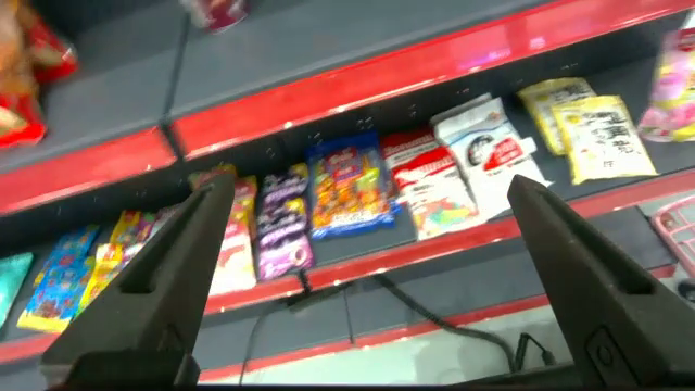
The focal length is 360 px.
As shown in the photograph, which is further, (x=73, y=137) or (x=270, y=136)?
(x=270, y=136)

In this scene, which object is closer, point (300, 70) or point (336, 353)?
point (300, 70)

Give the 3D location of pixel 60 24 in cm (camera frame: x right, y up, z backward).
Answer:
(-45.3, 28.2, -55.0)

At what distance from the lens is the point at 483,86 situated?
75.0 centimetres

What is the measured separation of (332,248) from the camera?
2.235 ft

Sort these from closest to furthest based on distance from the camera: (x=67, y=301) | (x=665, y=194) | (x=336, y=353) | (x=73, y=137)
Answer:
(x=73, y=137)
(x=665, y=194)
(x=67, y=301)
(x=336, y=353)

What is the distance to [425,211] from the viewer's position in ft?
2.176

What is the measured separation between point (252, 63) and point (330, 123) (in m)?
0.399

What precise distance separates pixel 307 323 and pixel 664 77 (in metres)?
0.942

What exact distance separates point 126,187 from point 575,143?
0.969m

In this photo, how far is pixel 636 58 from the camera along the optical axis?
0.755 m

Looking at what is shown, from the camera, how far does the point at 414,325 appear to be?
37.85 inches

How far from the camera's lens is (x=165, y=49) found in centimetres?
43.8

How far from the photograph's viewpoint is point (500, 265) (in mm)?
984

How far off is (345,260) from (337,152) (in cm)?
23.9

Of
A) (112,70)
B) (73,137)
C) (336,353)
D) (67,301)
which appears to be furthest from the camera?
(336,353)

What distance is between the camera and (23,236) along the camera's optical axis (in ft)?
2.967

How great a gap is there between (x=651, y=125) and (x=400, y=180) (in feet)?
1.516

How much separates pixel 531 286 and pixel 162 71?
962 millimetres

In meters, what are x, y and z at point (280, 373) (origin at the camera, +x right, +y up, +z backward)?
(-0.198, -0.494, -1.035)

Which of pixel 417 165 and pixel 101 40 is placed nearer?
pixel 101 40

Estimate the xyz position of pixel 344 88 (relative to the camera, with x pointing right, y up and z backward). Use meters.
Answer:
(-0.004, 0.109, -0.336)

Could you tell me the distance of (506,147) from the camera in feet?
2.190
